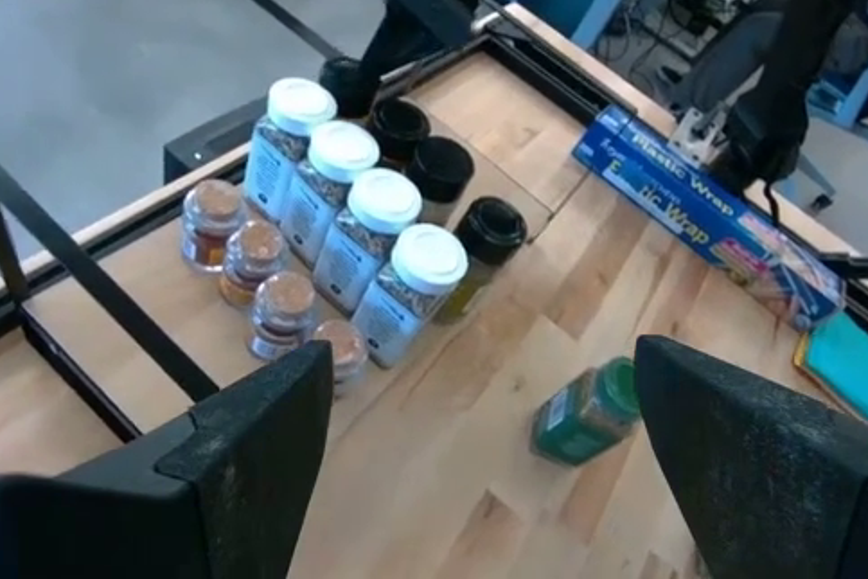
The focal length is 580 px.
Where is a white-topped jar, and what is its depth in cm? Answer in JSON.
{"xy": [302, 105], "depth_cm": 38.5}
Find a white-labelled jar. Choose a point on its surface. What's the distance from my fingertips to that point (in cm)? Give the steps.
Where the fingertips would meet: pixel (478, 362), depth ≈ 11.0 cm
White-labelled jar: pixel (417, 279), depth ≈ 34.2 cm
Ahead = object depth − fingertip depth = 34.2 − 11.0 = 23.2 cm
Right of the fingertips ≈ -1.4 cm
Down from the fingertips ≈ -0.8 cm
Total distance = √(ahead² + right² + down²) = √(23.2² + (-1.4)² + (-0.8)²) = 23.3 cm
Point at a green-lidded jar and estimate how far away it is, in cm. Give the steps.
Location: (590, 414)
Opposite edges: (569, 385), (608, 448)
Span in the image = √((608 − 569)² + (448 − 385)²) = 74 px
Physical span ≈ 5.2 cm
Depth = focal length × physical span ÷ span in the image = 580 × 5.2 ÷ 74 = 40.8 cm
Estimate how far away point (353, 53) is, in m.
2.173
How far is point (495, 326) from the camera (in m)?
0.534
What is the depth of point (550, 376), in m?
0.523
